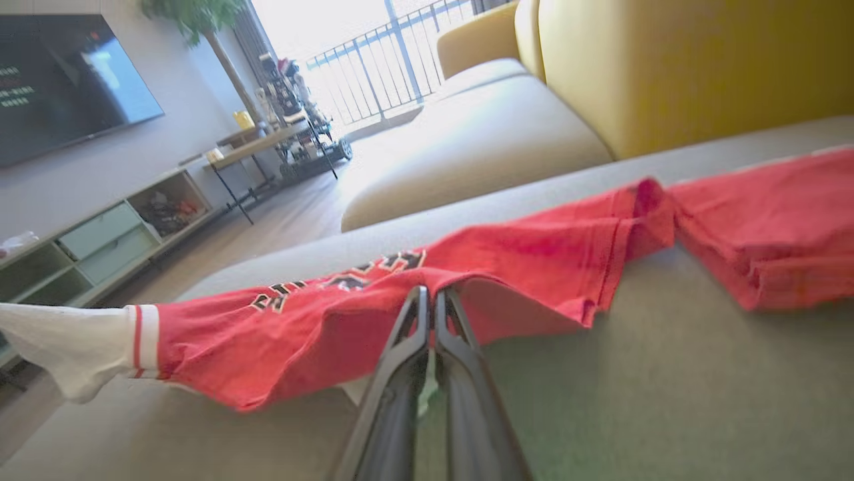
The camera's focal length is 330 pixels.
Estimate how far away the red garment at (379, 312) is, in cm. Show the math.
Physical size ≈ 37.4 cm
Opposite edges: (159, 368), (672, 240)
Size in the image = √((672 − 159)² + (368 − 240)²) = 529 px
Depth = focal length × physical size ÷ size in the image = 330 × 37.4 ÷ 529 = 23.3 cm
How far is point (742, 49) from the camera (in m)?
0.411
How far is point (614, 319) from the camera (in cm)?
19.9
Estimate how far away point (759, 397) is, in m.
0.144
